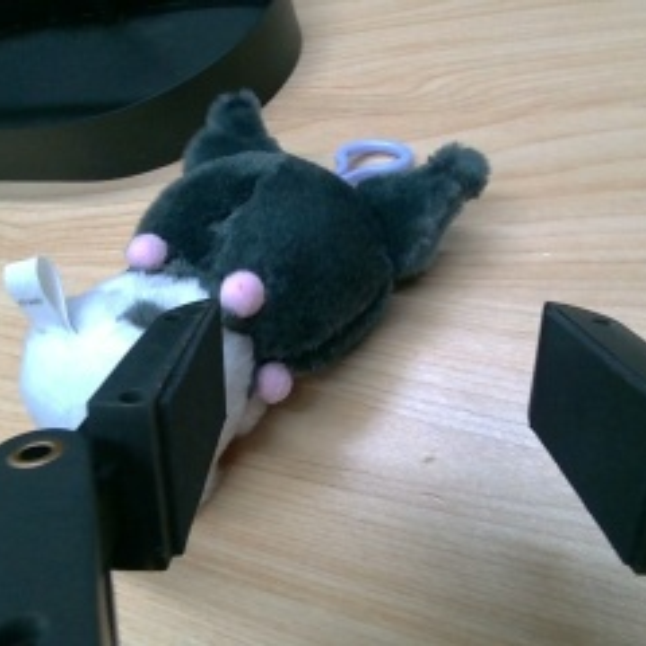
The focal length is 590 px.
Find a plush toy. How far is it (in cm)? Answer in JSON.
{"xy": [281, 240], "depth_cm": 12.8}
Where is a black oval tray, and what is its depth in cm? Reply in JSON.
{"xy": [4, 87], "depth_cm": 34.1}
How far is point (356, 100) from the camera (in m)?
0.243
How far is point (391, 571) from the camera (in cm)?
13.0
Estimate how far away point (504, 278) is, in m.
0.170
